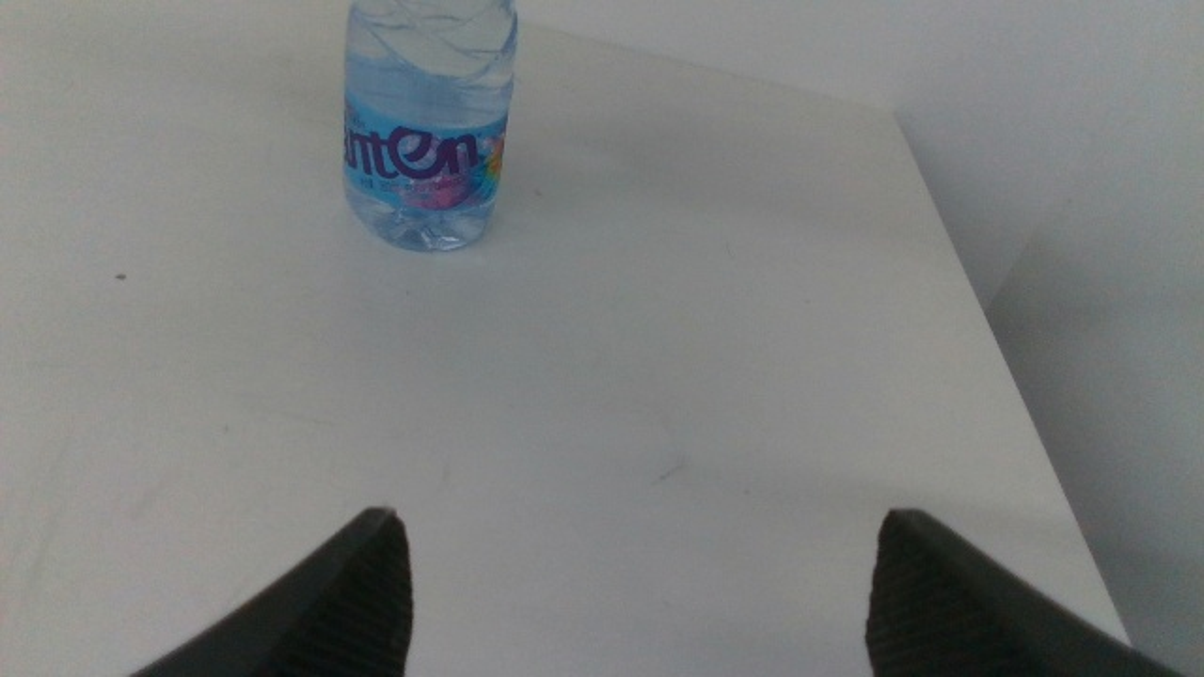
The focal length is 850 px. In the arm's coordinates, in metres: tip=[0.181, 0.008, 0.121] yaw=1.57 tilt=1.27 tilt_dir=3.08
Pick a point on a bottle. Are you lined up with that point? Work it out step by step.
Bottle: at (431, 130)
Going straight down, the gripper lands: below the image
Offset right in the image ≈ -0.065 m
Offset up in the image ≈ 0.242 m
Image right, in the arm's axes = (cos(yaw), sin(yaw)) = (cos(1.57), sin(1.57)) = (0.001, 1.000)
Image up, in the arm's axes = (-sin(yaw), cos(yaw)) = (-1.000, 0.001)
Move = offset right × image right + offset up × image up = -0.065 × (0.001, 1.000) + 0.242 × (-1.000, 0.001) = (-0.242, -0.065) m
New position = tip + move = (0.181, 0.008) + (-0.242, -0.065) = (-0.061, -0.057) m
Length of the move = √((-0.242)² + (-0.065)²) = 0.251 m
Lined up (within 0.02 m)? 0.251 ≥ 0.02, so no
